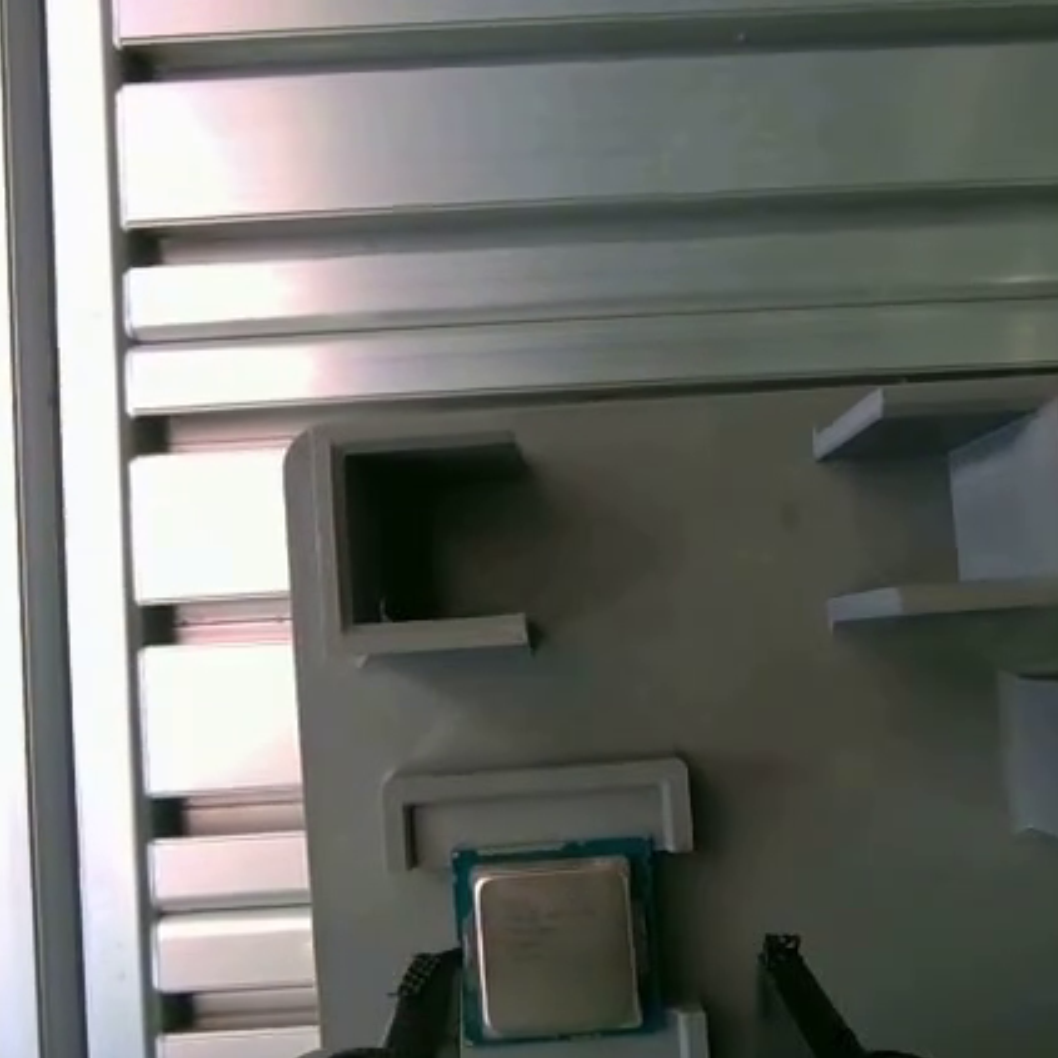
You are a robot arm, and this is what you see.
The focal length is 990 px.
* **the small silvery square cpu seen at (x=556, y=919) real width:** 3.4cm.
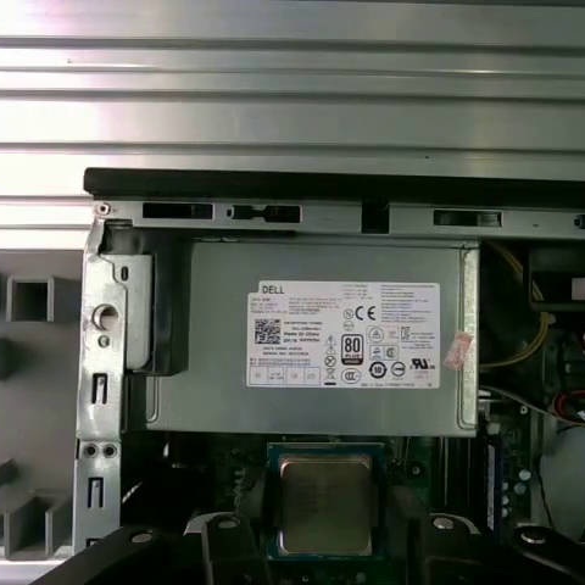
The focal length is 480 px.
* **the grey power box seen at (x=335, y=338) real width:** 7.6cm.
